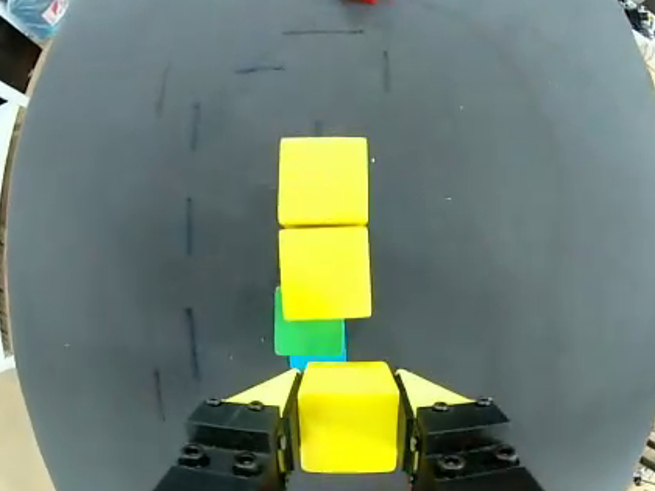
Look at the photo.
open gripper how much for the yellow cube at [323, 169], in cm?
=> 3.0 centimetres
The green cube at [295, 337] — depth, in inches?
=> 5.4 inches
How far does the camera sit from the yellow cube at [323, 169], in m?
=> 0.110 metres
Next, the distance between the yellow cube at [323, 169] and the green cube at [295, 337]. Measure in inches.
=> 2.8 inches
